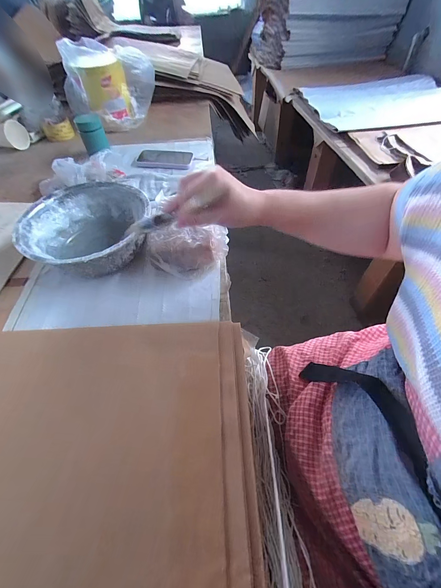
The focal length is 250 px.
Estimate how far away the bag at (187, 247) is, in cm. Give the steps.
Edges: (146, 246), (228, 251)
Actual size ≈ 14.2 cm
Size in the image = √((228 - 146)² + (251 - 246)²) = 82 px
Distance from the camera = focal length × actual size / size in the image = 250 × 14.2 / 82 = 43.3 cm
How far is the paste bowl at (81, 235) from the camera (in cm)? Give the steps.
Edges: (12, 236), (145, 236)
Actual size ≈ 24.5 cm
Size in the image = 145 - 12 = 133 px
Distance from the camera = focal length × actual size / size in the image = 250 × 24.5 / 133 = 46.1 cm
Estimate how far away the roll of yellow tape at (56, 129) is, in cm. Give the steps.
Edges: (43, 130), (74, 130)
Actual size ≈ 10.2 cm
Size in the image = 74 - 43 = 31 px
Distance from the camera = focal length × actual size / size in the image = 250 × 10.2 / 31 = 82.3 cm
